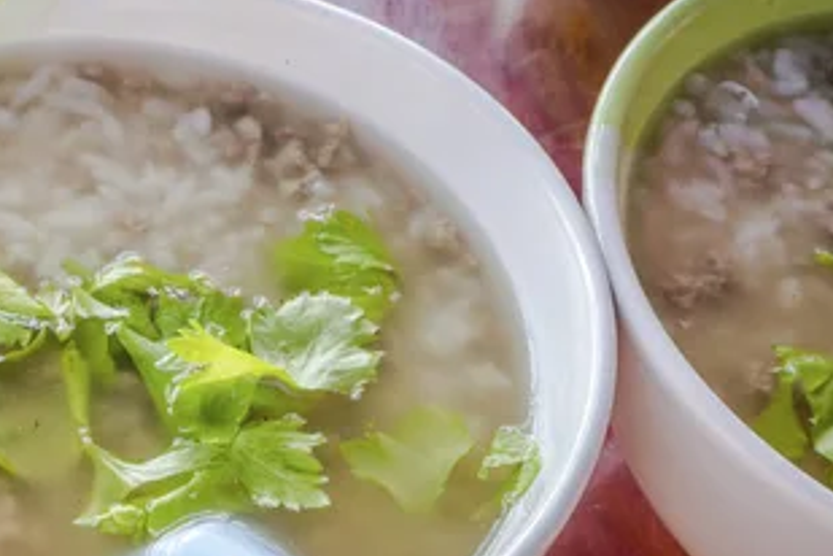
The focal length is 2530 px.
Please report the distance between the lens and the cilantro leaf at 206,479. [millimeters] About 412 millimeters from the camera.
